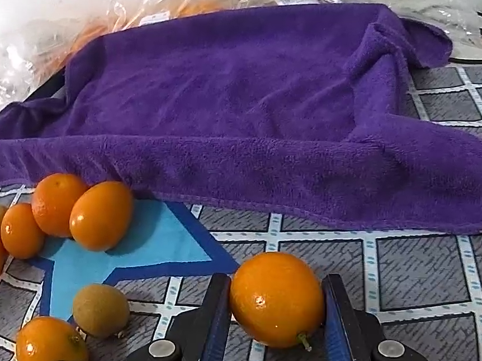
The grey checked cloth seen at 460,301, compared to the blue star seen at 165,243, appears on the right side in the image.
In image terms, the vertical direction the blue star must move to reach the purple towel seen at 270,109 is up.
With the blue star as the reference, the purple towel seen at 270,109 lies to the right in the picture.
